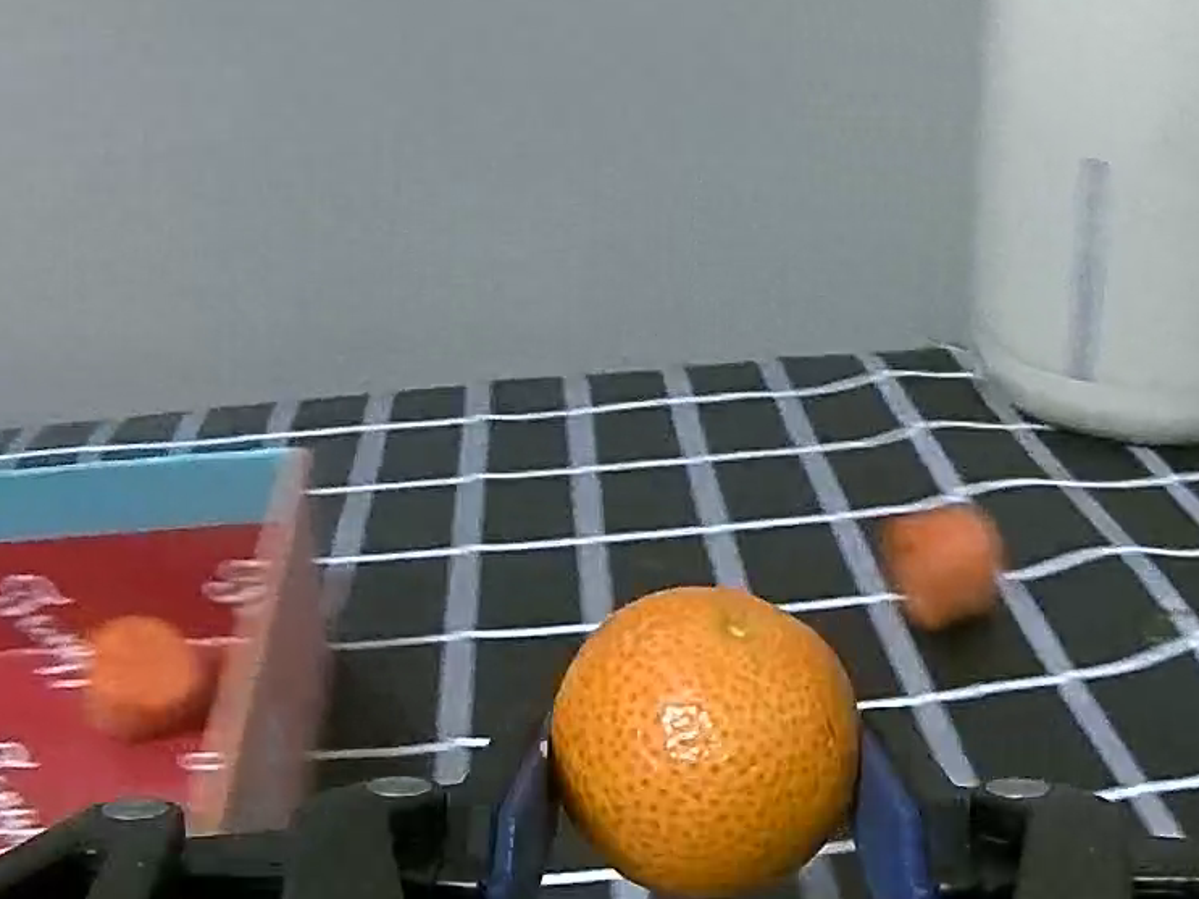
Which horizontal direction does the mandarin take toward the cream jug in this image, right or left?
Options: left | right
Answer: right
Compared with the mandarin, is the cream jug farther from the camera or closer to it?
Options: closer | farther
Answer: farther
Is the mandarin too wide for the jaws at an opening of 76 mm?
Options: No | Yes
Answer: No
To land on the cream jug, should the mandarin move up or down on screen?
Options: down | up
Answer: up
